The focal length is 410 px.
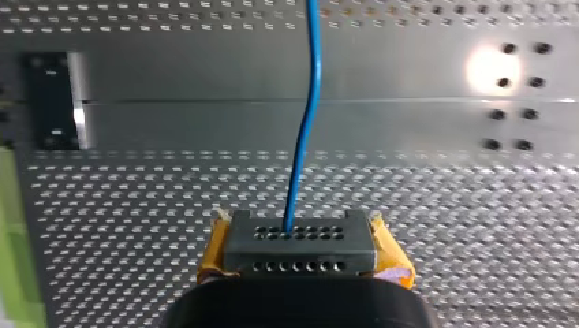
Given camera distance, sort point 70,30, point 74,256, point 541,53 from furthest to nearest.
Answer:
point 74,256 → point 70,30 → point 541,53

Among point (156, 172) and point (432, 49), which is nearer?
point (432, 49)

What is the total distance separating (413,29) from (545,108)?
147mm

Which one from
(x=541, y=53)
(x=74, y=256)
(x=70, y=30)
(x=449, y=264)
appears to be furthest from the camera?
(x=74, y=256)

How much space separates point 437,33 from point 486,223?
7.83 inches

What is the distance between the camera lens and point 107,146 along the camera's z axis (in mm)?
434

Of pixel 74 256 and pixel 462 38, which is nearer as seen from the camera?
pixel 462 38

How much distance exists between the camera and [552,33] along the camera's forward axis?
37.0 cm

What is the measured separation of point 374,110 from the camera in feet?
1.319

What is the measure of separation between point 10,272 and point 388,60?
490mm

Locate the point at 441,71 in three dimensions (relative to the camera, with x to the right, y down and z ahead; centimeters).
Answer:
(14.1, -9.7, 38.7)

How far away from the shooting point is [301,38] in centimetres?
38.8

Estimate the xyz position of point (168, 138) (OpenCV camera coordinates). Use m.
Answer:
(-0.127, -0.038, 0.427)

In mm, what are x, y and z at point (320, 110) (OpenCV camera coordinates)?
(29, -65, 406)

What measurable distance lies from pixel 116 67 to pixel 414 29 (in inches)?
11.36

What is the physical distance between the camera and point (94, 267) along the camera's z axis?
1.566 feet

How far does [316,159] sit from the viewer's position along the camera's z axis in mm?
421

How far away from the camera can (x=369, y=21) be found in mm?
379

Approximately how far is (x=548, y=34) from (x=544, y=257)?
0.225 meters

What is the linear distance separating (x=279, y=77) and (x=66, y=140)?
9.11 inches

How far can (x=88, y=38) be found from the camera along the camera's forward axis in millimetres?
403

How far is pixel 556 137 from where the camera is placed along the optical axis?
39.7 centimetres
